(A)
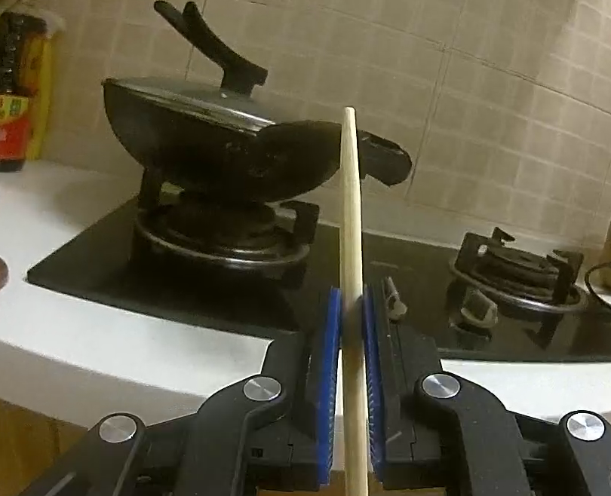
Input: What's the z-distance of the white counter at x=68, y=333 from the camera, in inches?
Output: 11.2 inches.
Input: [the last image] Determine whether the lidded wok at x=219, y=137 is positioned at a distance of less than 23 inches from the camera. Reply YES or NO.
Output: YES.
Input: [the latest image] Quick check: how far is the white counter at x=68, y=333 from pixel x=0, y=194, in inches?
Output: 13.8 inches.
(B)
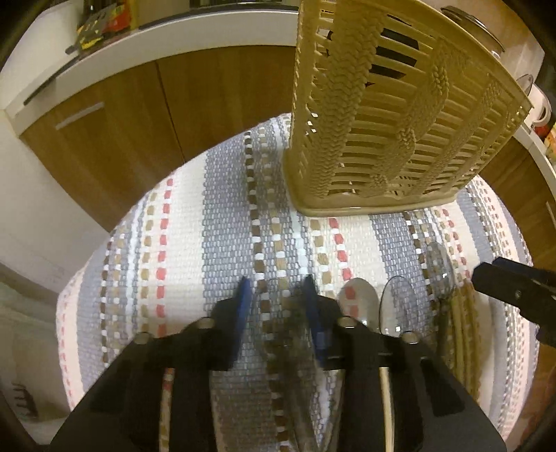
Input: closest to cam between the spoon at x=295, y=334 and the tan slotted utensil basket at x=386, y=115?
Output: The tan slotted utensil basket.
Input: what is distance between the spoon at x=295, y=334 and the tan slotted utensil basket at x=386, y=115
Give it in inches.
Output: 5.1 inches.
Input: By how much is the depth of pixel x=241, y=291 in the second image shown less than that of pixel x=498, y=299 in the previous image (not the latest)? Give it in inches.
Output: 17.6 inches.
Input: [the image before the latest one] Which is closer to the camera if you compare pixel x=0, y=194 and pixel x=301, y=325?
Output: Pixel x=301, y=325.
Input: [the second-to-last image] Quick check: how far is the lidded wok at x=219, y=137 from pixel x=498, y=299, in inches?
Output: 15.5 inches.
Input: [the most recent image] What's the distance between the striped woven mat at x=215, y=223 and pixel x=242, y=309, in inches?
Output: 2.9 inches.
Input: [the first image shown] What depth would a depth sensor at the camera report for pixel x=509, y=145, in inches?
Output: 33.7 inches.
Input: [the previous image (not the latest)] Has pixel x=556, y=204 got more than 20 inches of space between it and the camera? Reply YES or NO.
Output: YES.
